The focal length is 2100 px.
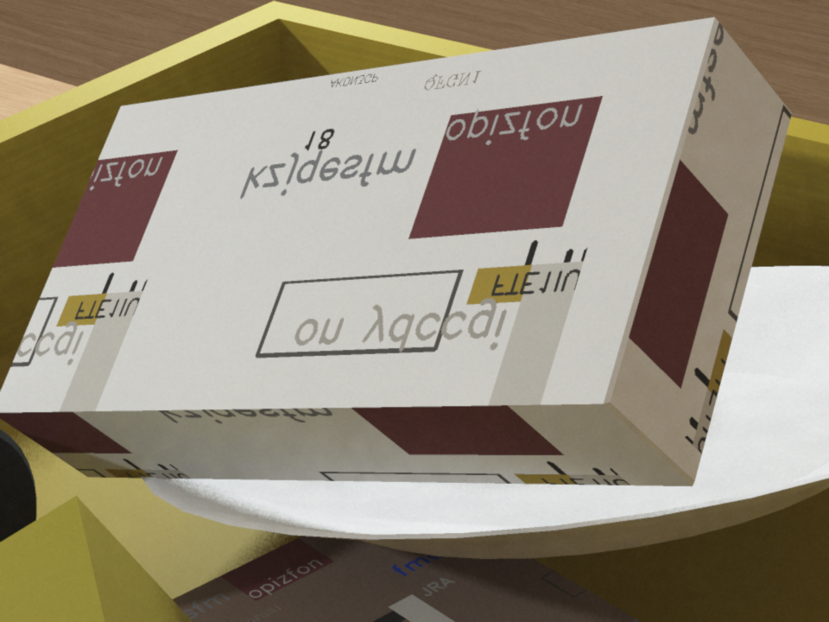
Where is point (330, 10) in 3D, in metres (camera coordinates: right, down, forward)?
(-0.121, -0.433, 3.025)

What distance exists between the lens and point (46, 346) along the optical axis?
511mm

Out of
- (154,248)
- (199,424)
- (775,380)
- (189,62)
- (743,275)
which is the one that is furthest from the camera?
(189,62)

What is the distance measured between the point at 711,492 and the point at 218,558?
0.154 meters

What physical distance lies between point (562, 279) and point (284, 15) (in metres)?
0.368

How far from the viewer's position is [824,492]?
60.2 cm

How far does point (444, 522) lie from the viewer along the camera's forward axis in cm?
50.5

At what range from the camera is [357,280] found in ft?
1.497

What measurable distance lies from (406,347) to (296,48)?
34.6 cm

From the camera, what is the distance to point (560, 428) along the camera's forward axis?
0.413m

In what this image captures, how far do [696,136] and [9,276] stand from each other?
0.322 m

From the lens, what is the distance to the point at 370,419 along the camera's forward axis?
439mm

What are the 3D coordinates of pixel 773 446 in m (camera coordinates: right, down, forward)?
(0.089, 0.034, 0.522)

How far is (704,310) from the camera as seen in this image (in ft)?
1.390

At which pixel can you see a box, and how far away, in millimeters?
[414, 271], 447 millimeters

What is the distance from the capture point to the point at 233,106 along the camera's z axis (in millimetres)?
517

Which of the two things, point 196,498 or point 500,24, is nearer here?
point 196,498

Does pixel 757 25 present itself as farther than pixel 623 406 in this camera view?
Yes
